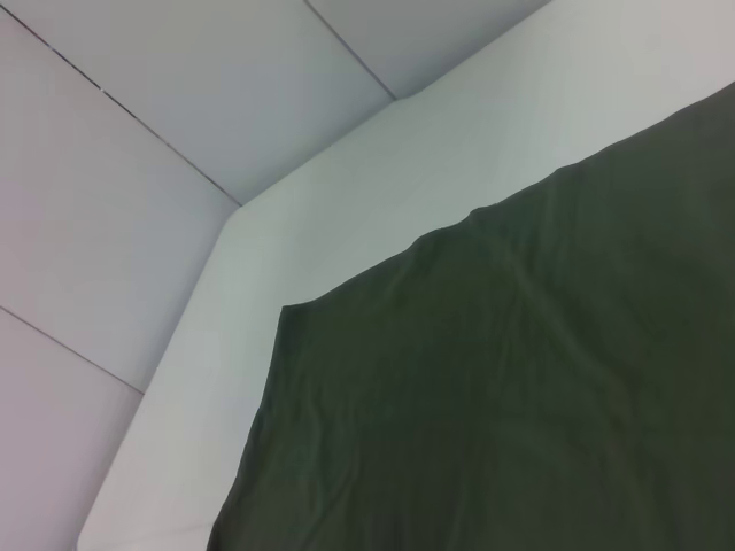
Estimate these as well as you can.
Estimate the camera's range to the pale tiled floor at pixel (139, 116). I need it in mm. About 1093mm.
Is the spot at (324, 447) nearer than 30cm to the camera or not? No.
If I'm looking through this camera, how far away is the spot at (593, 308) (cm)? About 46.6cm.
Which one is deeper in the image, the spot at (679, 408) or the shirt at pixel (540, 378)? The shirt at pixel (540, 378).
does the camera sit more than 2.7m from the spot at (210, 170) No.
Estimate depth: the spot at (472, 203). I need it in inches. About 26.0in.
